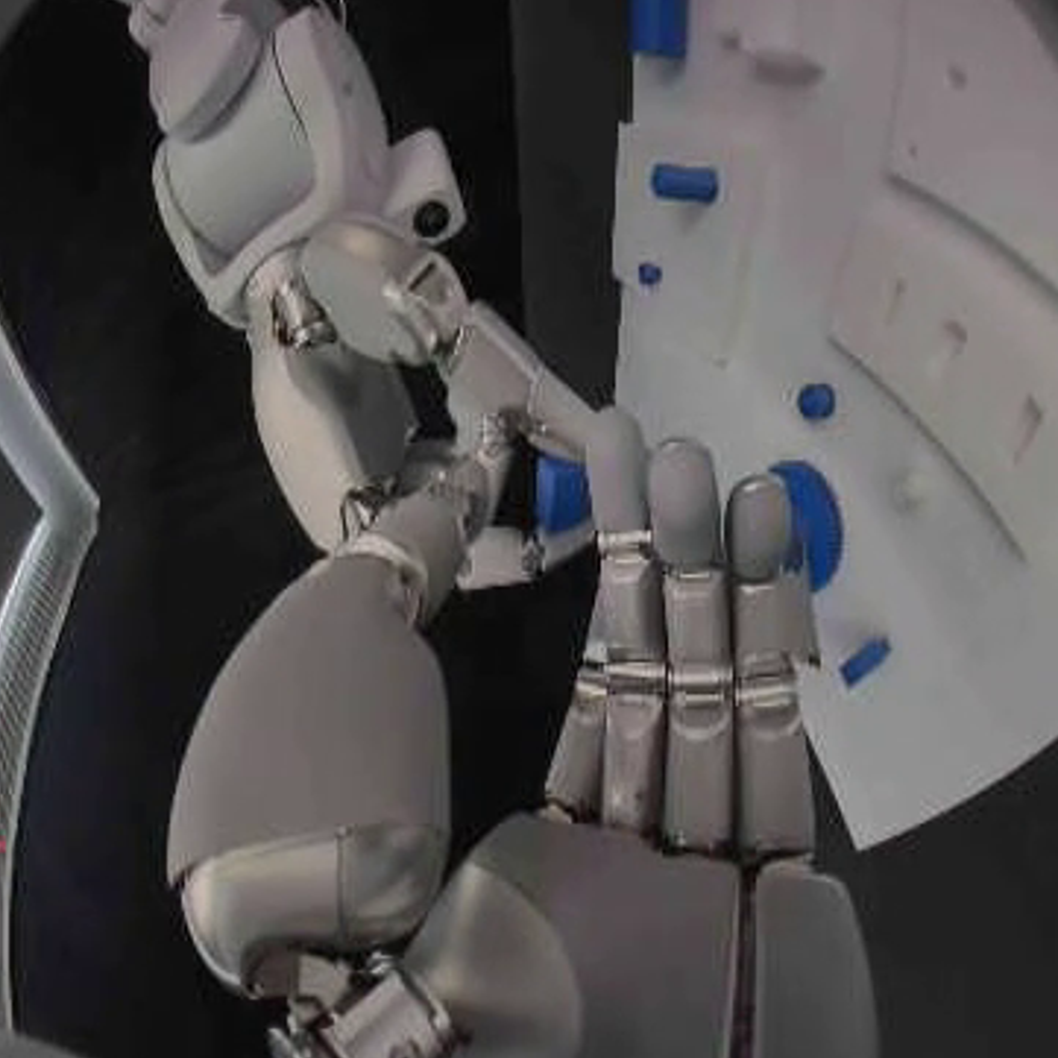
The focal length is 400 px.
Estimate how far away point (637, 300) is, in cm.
29.7
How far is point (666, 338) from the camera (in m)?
0.272
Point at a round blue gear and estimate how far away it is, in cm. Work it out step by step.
Location: (813, 499)
Opposite edges: (796, 461), (835, 571)
Apparent size = √((835 − 796)² + (571 − 461)²) = 117 px
Actual size ≈ 5.0 cm
Distance = focal length × actual size / apparent size = 400 × 5.0 / 117 = 17.1 cm
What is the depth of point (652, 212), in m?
0.222
